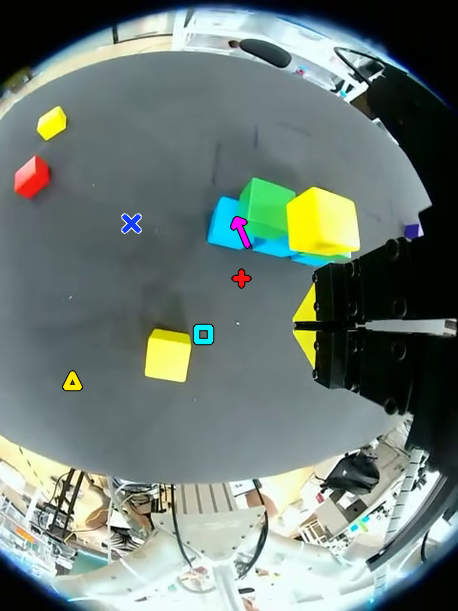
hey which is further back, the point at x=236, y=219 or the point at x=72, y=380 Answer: the point at x=72, y=380
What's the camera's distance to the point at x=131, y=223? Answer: 14 centimeters
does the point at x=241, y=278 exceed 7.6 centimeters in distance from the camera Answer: yes
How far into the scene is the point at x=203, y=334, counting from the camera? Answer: 17 centimeters
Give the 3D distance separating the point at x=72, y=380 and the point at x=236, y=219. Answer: 20 centimeters
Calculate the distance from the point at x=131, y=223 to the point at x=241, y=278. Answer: 10 centimeters
